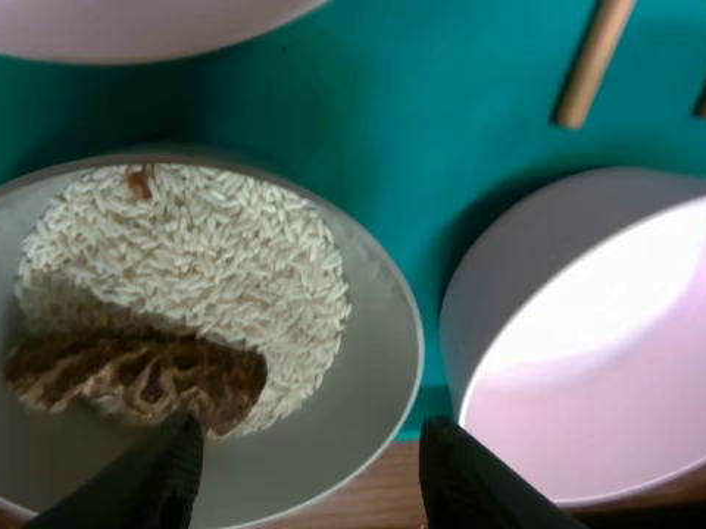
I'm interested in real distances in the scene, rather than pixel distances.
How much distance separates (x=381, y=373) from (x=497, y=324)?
4.1cm

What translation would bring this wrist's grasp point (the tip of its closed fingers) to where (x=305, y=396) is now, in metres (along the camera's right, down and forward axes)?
(-0.008, 0.012, 0.071)

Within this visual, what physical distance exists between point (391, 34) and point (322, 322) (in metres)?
0.09

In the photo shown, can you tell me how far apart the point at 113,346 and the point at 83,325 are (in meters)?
0.01

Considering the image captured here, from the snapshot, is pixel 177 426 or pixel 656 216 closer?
pixel 177 426

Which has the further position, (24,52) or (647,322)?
(647,322)

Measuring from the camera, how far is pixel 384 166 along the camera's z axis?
0.467ft

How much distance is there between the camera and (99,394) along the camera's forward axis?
13.4 centimetres

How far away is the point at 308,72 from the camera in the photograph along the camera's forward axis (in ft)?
0.41

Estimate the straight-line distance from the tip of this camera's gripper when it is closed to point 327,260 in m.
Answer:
0.06

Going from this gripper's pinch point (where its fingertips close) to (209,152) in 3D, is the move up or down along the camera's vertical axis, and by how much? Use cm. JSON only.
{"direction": "up", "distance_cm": 6.3}

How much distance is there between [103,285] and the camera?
0.13 meters

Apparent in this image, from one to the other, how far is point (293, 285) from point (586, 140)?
101mm

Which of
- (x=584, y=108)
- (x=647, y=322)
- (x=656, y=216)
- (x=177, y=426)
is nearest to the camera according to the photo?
(x=177, y=426)

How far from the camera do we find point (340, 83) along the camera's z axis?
0.13m

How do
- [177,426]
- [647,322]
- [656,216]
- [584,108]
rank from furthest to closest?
[647,322]
[584,108]
[656,216]
[177,426]

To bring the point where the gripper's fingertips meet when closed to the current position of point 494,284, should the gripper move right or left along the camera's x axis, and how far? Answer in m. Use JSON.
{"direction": "right", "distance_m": 0.048}

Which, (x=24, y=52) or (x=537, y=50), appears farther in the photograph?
(x=537, y=50)

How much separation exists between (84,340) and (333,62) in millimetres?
106

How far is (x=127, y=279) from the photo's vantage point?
0.14 metres

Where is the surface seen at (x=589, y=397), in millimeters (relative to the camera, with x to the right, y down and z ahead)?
(91, 52, 193)

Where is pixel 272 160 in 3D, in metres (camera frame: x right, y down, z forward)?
(-0.023, -0.029, 0.134)

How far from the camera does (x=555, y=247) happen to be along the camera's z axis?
126 millimetres

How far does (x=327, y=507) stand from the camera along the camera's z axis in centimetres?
23.0

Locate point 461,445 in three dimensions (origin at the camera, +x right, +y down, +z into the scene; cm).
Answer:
(1.7, 2.9, 7.9)

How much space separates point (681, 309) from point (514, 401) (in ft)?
0.22

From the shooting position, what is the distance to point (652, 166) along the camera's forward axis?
16.4 cm
